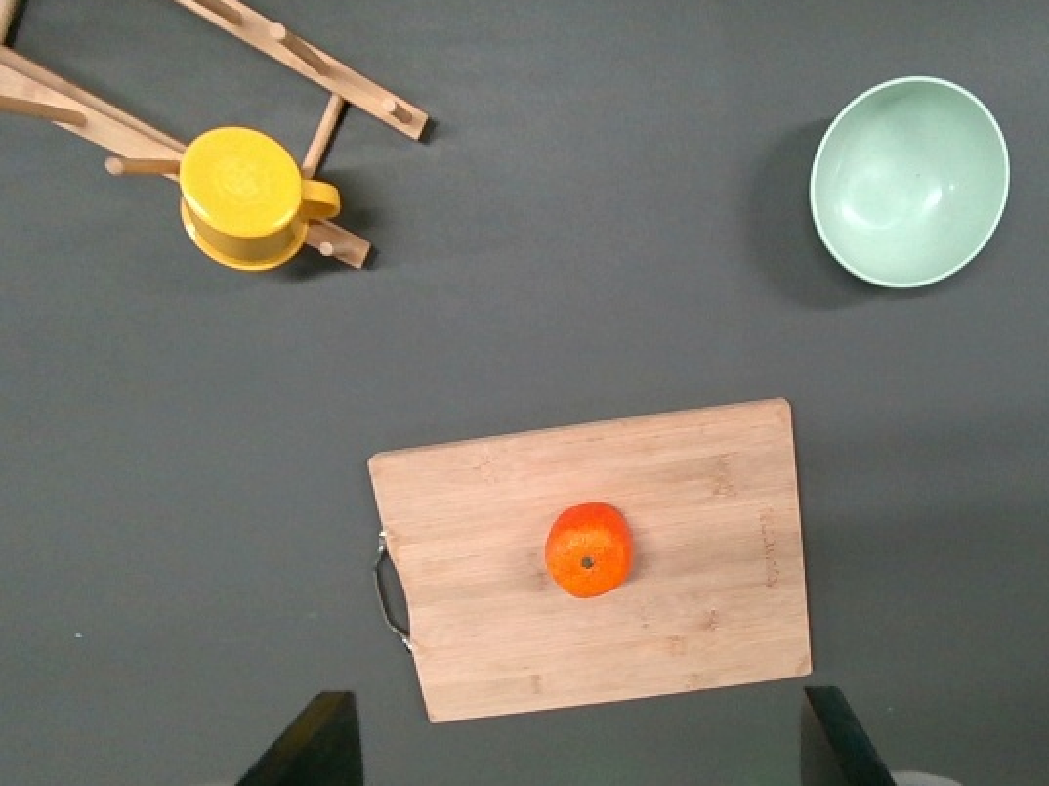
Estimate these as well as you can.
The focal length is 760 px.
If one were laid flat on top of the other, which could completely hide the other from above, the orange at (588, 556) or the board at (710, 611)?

the board

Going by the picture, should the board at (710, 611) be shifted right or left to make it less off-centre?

left

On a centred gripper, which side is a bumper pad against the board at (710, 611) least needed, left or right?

left

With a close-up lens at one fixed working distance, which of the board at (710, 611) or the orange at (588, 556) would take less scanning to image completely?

the orange

